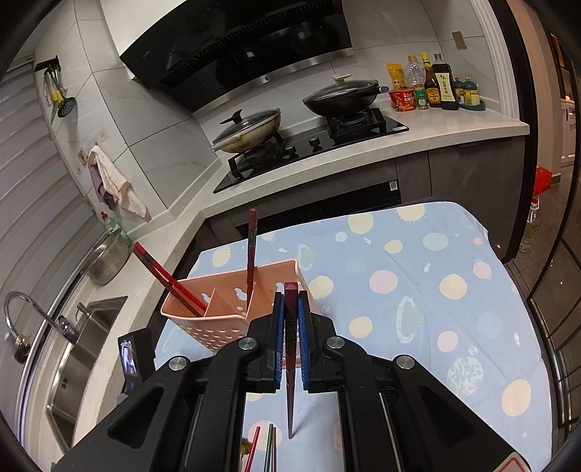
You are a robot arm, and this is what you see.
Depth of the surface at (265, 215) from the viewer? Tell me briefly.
The depth of the surface at (265, 215) is 30.0 in.
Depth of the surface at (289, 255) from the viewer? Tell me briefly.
The depth of the surface at (289, 255) is 18.2 in.
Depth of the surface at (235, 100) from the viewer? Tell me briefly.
The depth of the surface at (235, 100) is 39.1 in.
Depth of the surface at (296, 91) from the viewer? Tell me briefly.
The depth of the surface at (296, 91) is 37.5 in.
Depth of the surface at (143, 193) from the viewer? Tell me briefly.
The depth of the surface at (143, 193) is 28.6 in.
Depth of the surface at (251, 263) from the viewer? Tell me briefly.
The depth of the surface at (251, 263) is 9.1 in.
